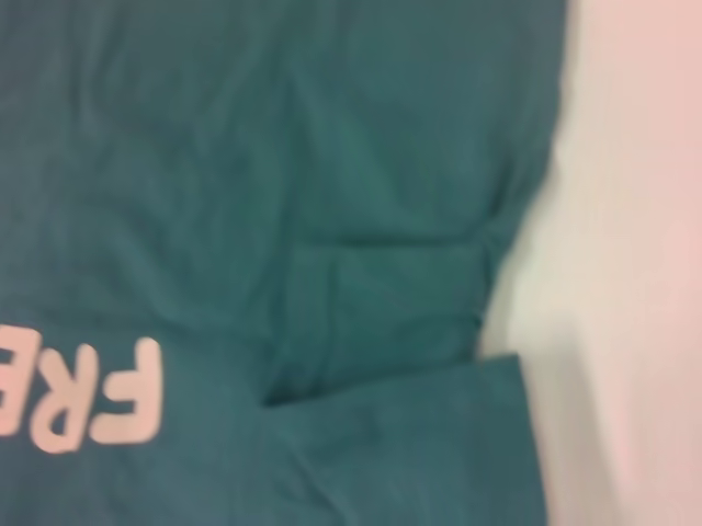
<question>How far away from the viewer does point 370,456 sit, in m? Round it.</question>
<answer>About 0.27 m from the camera.</answer>
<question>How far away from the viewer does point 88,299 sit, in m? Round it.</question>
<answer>About 0.34 m from the camera.</answer>
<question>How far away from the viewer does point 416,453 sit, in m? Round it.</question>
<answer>About 0.26 m from the camera.</answer>
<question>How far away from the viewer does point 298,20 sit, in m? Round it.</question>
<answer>About 0.36 m from the camera.</answer>
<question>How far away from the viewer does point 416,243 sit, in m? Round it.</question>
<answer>About 0.29 m from the camera.</answer>
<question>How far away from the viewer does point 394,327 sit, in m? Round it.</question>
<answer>About 0.28 m from the camera.</answer>
